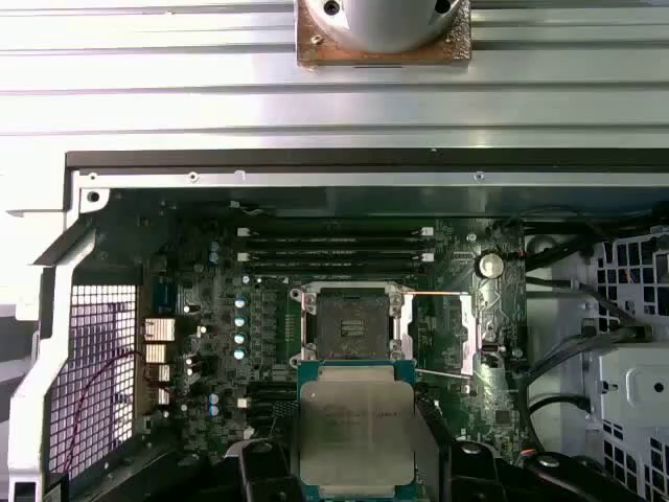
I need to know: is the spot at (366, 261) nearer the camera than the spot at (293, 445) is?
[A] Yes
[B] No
[B]
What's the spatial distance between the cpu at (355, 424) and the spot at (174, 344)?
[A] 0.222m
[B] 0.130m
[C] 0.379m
[A]
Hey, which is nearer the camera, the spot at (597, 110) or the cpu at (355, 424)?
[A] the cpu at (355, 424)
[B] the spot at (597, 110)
[A]
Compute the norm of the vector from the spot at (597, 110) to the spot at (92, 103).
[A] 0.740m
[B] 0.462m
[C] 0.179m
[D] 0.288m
[B]
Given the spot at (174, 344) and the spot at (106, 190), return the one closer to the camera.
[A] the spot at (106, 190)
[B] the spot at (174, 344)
[A]
